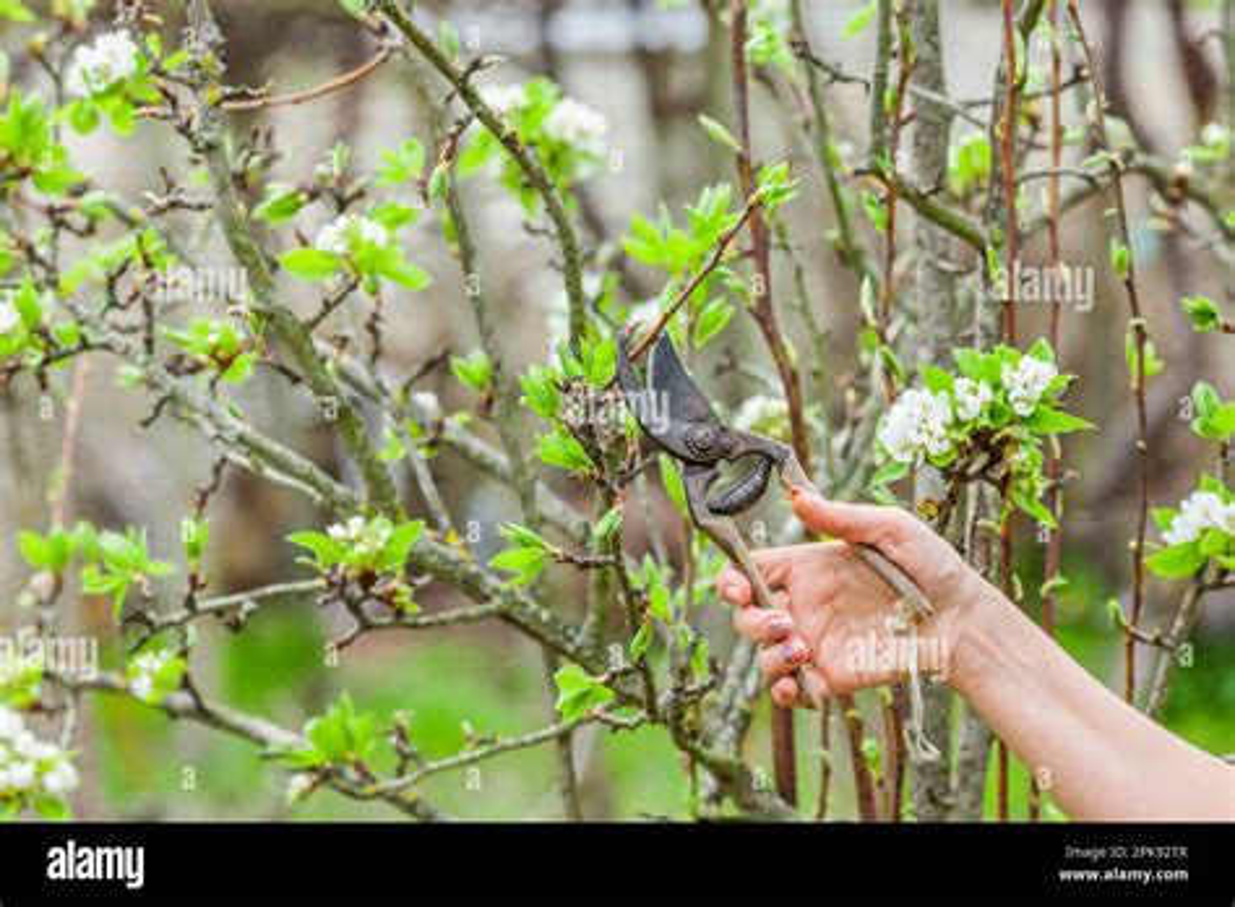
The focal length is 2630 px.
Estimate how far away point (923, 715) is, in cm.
153.1
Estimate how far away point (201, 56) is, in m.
1.399
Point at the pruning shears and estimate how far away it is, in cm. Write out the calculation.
Location: (702, 470)
Opposite edges: (618, 337), (915, 616)
Apparent size = √((915 - 618)² + (616 - 337)²) = 407 px
True size ≈ 20.0 cm
Depth = focal length × true size / apparent size = 2630 × 20.0 / 407 = 129.2 cm
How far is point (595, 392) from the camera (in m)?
1.256
